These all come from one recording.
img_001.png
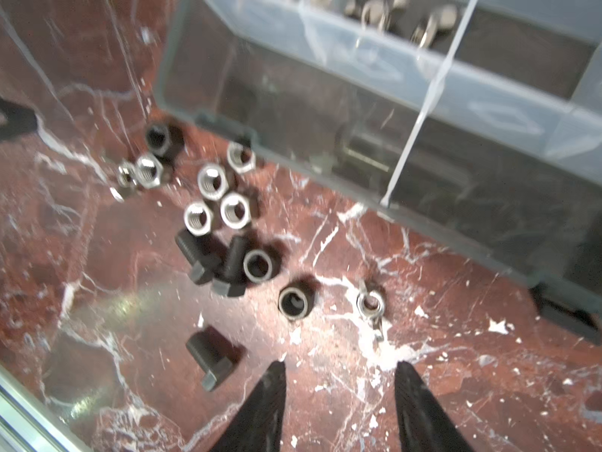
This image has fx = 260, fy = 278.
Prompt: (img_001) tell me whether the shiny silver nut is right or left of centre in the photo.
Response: left

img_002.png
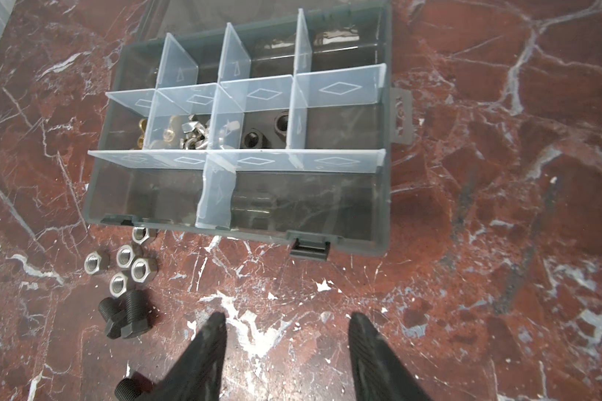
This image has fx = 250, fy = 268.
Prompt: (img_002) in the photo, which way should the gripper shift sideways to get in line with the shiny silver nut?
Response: left

